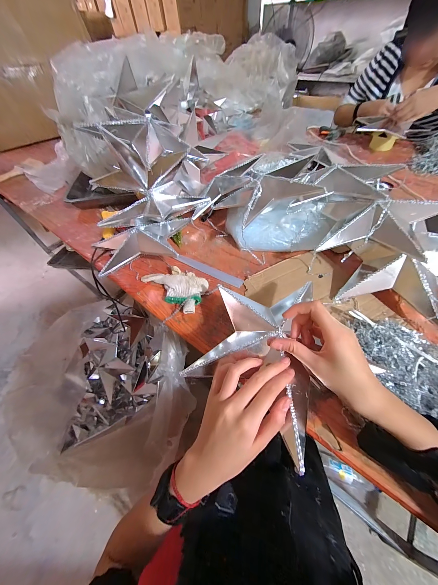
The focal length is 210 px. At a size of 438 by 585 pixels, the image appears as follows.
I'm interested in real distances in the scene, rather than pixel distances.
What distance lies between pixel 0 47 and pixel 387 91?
181.0 centimetres

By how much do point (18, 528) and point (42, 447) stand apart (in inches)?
20.89

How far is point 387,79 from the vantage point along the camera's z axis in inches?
38.11

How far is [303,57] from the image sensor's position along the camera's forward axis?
1799mm

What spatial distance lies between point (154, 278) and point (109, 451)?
22.73 inches

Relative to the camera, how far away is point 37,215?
673mm

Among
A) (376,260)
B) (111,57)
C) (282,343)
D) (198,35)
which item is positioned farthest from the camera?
(198,35)

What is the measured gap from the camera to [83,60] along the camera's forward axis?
580 mm

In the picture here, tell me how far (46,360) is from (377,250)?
957 millimetres

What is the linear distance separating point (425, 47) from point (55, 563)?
2424 millimetres

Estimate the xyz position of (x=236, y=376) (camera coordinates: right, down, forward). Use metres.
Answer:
(0.019, 0.092, 0.226)

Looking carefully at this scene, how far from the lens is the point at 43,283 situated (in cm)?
139.7

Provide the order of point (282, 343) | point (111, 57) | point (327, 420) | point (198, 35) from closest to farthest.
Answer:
point (282, 343)
point (327, 420)
point (111, 57)
point (198, 35)

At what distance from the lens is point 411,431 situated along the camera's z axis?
0.194 m

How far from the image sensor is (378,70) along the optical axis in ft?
3.249

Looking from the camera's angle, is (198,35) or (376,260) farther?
(198,35)

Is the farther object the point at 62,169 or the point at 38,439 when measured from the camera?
the point at 62,169

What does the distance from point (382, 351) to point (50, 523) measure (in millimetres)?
1265

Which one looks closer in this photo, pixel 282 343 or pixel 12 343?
pixel 282 343

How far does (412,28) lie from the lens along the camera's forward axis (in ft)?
2.684

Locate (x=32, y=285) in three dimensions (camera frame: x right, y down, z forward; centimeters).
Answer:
(-126.1, -4.5, 139.3)

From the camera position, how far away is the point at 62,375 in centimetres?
64.3

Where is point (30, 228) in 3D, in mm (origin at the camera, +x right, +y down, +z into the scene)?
(-1241, -420, 1359)
